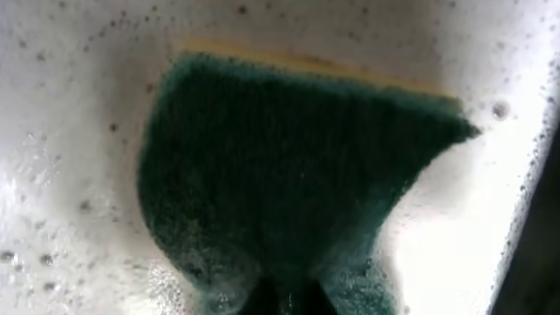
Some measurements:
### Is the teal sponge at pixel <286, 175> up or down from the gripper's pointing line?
Up.

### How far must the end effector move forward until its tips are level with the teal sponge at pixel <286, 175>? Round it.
Approximately 0.01 meters.

